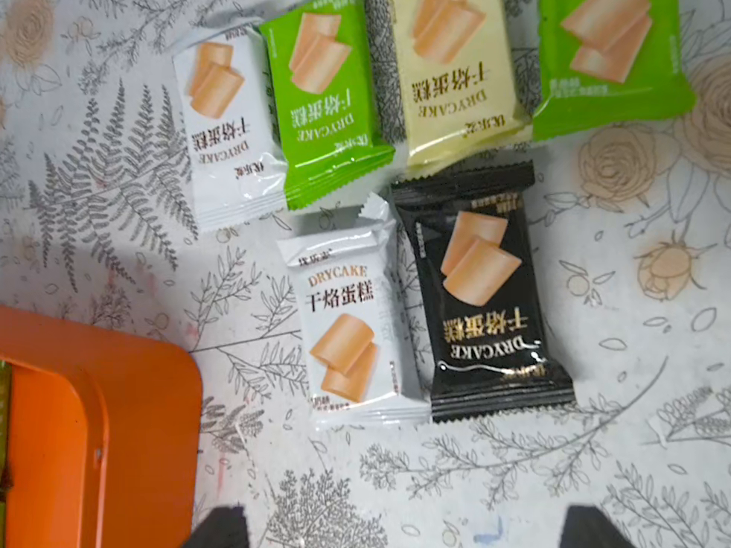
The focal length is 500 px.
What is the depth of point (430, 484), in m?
0.206
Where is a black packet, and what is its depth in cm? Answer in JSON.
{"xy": [497, 371], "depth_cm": 18.3}
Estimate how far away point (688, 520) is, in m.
0.174
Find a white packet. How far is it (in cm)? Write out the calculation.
Location: (359, 358)
Opposite edges: (302, 325), (401, 307)
Apparent span = √((401 − 302)² + (325 − 307)²) = 101 px
Physical span ≈ 4.3 cm
Distance from the camera = focal length × physical span ÷ apparent span = 500 × 4.3 ÷ 101 = 21.3 cm
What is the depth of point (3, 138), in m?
0.301
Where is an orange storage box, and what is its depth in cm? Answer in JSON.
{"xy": [106, 399], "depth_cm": 19.9}
